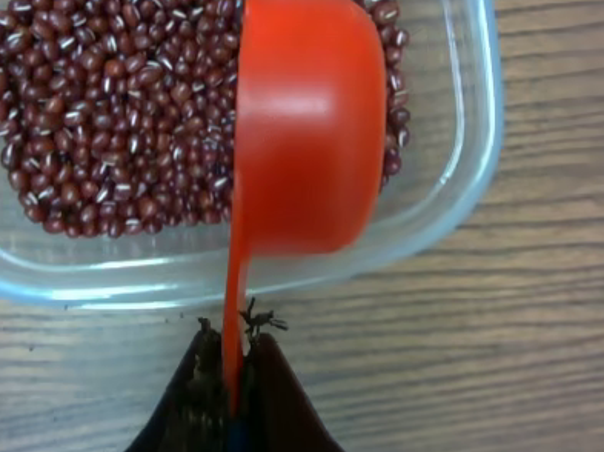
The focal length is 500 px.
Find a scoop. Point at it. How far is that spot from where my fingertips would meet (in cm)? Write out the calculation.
Where the fingertips would meet: pixel (247, 357), depth: about 9.5 cm
Scoop: pixel (311, 62), depth: about 9.2 cm
Forward = object depth - fingertip depth = 9.2 - 9.5 = -0.3 cm
Right of the fingertips: about 1.2 cm
Down from the fingertips: about -5.5 cm
Straight-line distance = sqrt(forward^2 + right^2 + down^2) = sqrt((-0.3)^2 + 1.2^2 + (-5.5)^2) = 5.6 cm
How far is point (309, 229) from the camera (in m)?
0.10
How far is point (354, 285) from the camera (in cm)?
20.4
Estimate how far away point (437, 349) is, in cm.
20.6
